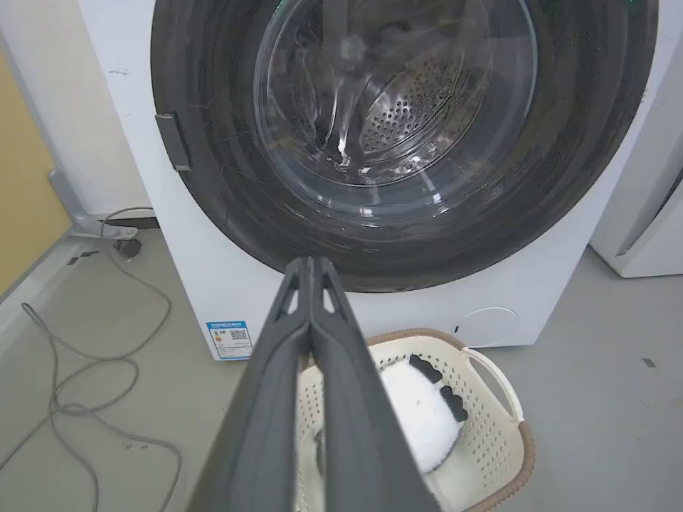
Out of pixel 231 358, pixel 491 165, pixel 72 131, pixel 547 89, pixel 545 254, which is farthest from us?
pixel 72 131

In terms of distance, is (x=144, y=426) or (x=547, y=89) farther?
(x=144, y=426)

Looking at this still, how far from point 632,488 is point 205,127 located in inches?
29.76

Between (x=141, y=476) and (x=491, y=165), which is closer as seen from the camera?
(x=491, y=165)

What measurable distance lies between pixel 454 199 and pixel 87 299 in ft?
2.984

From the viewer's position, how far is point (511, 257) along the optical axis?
0.527 m

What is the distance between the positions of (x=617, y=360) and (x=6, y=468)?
3.649 ft

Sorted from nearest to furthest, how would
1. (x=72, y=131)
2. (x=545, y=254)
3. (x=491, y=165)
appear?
(x=491, y=165)
(x=545, y=254)
(x=72, y=131)

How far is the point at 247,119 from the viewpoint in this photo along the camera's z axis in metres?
0.383

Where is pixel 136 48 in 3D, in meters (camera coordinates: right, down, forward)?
(-0.205, -0.208, 0.322)

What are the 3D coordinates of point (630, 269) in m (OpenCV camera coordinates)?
(0.659, 0.030, 0.814)

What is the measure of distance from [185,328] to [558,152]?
2.471 feet

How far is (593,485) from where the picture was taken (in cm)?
51.4

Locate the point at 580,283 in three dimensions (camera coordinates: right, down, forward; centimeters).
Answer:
(55.6, 6.4, 83.7)

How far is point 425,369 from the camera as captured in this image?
52.8cm

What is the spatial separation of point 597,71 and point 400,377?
1.431ft

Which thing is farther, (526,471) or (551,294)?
(551,294)

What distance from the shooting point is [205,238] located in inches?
18.53

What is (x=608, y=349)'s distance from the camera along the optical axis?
0.697 meters

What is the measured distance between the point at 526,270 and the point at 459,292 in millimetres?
103

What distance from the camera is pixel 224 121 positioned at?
36.7 cm

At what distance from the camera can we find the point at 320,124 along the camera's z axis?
42.4 centimetres

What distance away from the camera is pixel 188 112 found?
346 mm
